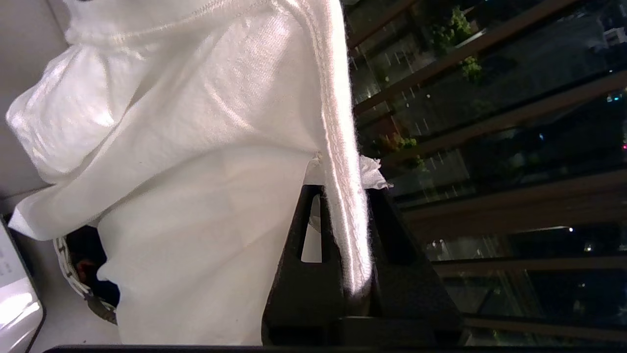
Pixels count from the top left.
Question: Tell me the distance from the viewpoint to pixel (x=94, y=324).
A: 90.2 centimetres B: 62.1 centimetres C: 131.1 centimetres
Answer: B: 62.1 centimetres

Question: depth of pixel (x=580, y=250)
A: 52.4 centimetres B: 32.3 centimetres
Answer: A: 52.4 centimetres

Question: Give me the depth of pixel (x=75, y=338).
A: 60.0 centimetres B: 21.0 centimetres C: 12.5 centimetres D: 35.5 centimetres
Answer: A: 60.0 centimetres

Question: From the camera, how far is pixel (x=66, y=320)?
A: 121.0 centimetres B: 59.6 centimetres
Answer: B: 59.6 centimetres

